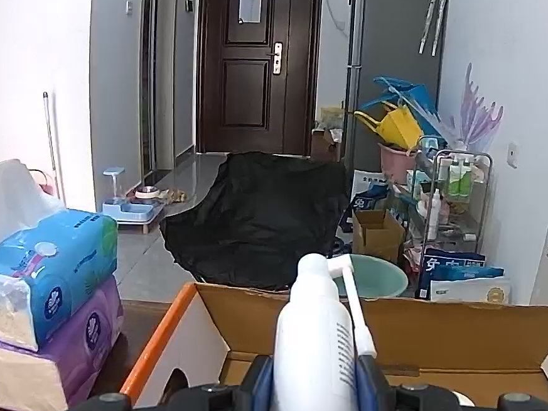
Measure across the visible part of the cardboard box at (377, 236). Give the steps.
Actual size ≈ 23.8 cm
Endpoints: (353, 236), (403, 237)
Size in pixels = √((403 - 353)² + (237 - 236)²) = 50 px
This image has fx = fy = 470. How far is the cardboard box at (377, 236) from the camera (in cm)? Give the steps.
Depth = focal length × actual size / size in pixels = 470 × 23.8 / 50 = 223.7 cm
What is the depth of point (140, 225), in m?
2.608
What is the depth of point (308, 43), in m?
4.180
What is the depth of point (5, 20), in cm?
201.4
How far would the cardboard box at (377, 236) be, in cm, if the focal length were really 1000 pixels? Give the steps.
Depth = focal length × actual size / size in pixels = 1000 × 23.8 / 50 = 476.0 cm
